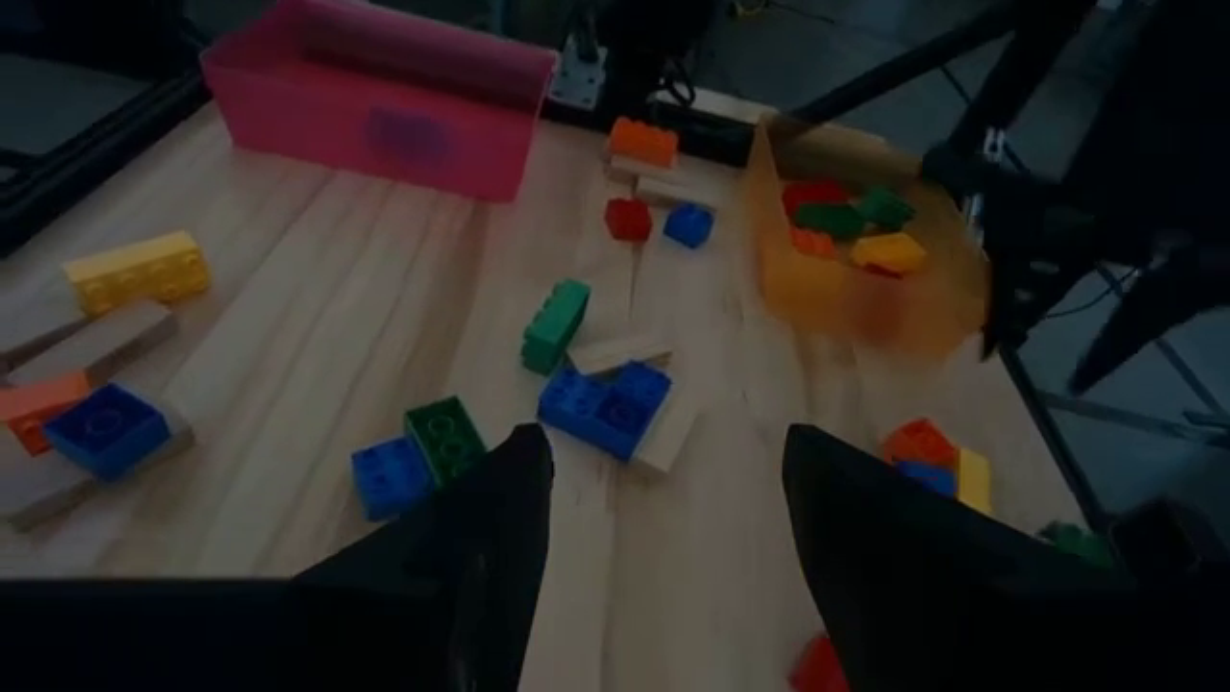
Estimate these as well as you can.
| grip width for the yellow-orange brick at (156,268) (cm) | 3 |
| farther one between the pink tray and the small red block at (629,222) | pink tray |
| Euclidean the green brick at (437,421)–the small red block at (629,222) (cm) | 26 |
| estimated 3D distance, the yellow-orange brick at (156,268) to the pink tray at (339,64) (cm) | 35 |
